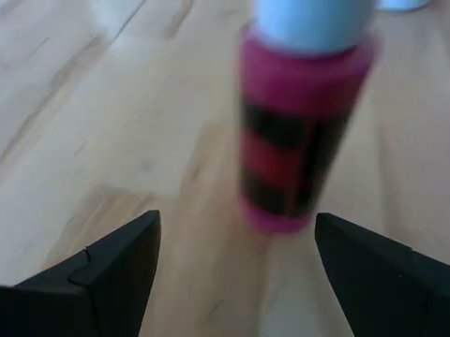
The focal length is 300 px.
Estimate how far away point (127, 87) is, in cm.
18.6
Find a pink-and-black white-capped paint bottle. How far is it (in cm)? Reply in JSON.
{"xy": [307, 43], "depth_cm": 6.6}
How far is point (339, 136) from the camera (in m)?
0.09
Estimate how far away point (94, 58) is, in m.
0.21
